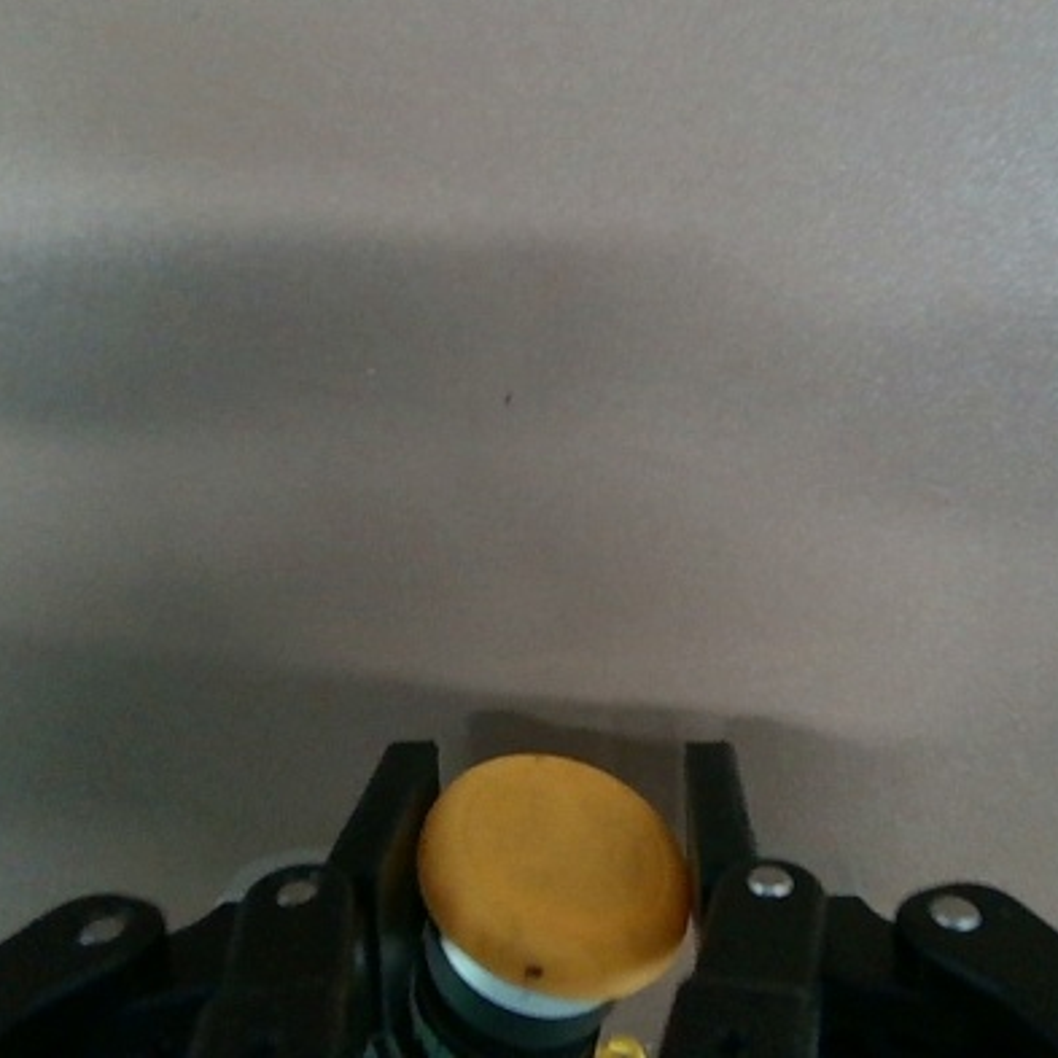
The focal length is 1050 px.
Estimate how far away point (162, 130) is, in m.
0.16
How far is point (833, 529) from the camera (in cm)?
16.2
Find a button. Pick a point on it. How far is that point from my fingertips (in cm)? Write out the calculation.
Where the fingertips would meet: at (559, 795), depth ~ 16.4 cm
Button: at (558, 870), depth ~ 13.8 cm
Forward = object depth - fingertip depth = 13.8 - 16.4 = -2.6 cm
Right of the fingertips ~ 0.2 cm
Down from the fingertips ~ 0.1 cm
Straight-line distance = sqrt(forward**2 + right**2 + down**2) = sqrt((-2.6)**2 + 0.2**2 + 0.1**2) = 2.6 cm
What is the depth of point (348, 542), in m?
0.17
